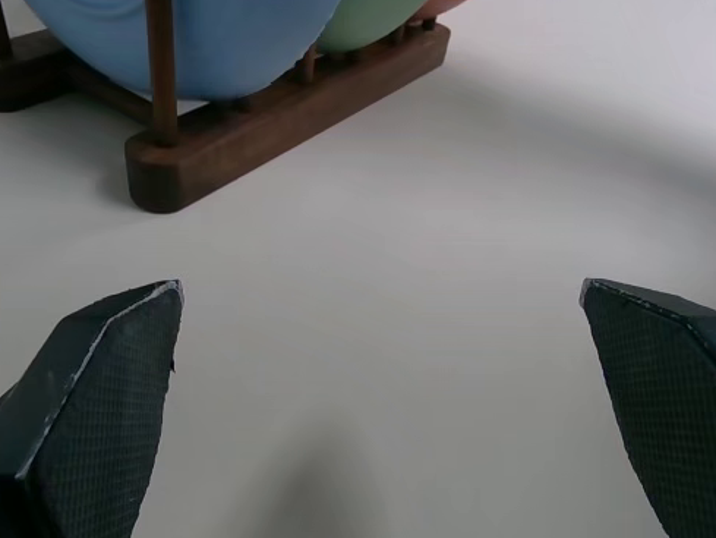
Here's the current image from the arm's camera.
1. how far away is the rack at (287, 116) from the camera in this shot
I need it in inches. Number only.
9.2
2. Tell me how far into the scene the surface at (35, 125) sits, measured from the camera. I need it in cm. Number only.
22.9
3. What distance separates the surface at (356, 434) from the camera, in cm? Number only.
14.7
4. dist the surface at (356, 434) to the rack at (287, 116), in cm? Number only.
13.8
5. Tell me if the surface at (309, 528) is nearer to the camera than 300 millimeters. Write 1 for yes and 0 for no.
1
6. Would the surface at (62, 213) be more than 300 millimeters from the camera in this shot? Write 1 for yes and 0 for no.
0
